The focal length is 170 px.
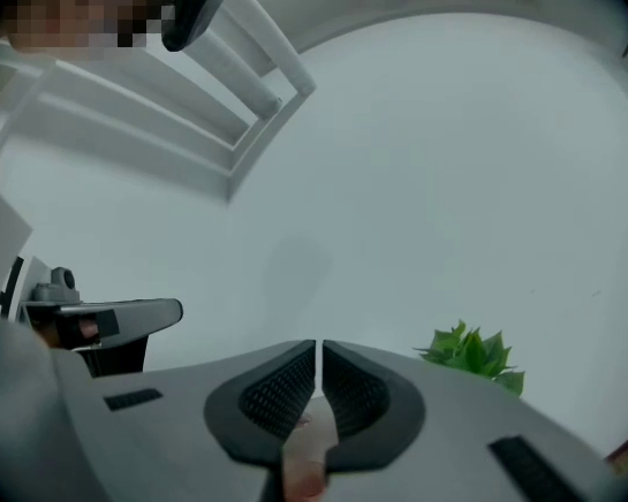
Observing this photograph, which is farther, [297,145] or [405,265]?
[297,145]

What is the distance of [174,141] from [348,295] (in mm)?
894

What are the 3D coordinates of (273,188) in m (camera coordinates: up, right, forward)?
(0.233, -0.150, 0.618)

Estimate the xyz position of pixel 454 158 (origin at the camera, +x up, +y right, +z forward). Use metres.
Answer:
(0.245, 0.365, 0.347)

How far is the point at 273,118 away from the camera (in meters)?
0.688

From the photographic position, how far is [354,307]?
43.2 centimetres

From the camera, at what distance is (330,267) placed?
1.567ft

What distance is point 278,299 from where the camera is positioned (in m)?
0.550

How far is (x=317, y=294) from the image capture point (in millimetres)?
486

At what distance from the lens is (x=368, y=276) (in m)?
0.426

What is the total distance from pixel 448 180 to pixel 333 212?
32.0 centimetres

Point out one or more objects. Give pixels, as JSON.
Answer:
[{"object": "green plant", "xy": [476, 356]}]

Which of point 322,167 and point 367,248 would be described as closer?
point 367,248

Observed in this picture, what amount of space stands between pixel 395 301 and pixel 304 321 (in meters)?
0.266

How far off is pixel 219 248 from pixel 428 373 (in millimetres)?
773

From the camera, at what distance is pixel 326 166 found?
52.2 cm

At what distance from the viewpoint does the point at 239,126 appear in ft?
2.471

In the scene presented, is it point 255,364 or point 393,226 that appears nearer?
point 255,364
